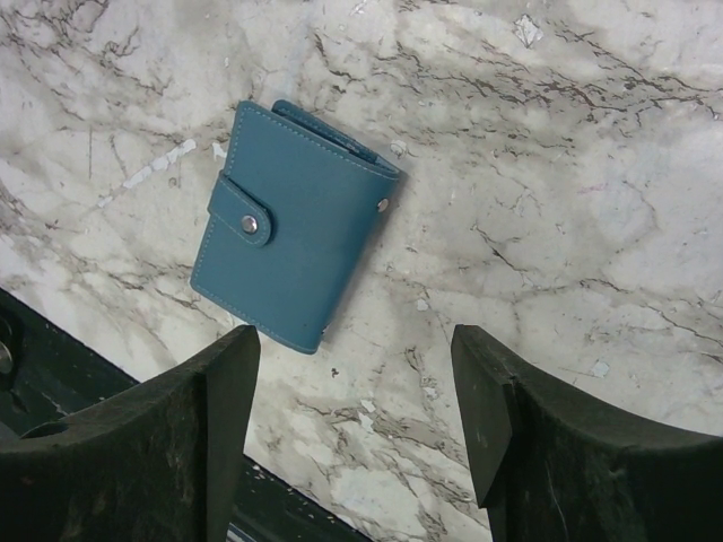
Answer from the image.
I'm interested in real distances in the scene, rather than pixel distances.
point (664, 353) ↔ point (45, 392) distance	42.1 centimetres.
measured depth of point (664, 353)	19.3 centimetres.
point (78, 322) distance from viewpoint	34.8 centimetres.
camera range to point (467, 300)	22.3 centimetres.
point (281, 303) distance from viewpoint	24.4 centimetres.
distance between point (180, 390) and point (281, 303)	15.1 centimetres.
